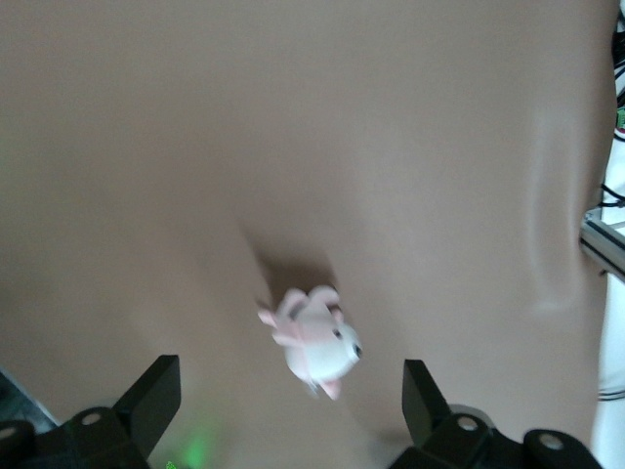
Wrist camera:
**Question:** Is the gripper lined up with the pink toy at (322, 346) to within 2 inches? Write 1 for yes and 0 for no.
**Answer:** 0

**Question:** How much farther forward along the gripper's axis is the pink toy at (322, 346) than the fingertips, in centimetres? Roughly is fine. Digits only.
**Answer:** 38

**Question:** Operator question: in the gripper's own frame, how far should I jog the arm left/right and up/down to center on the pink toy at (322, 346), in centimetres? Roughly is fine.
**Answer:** 2 right, 13 down

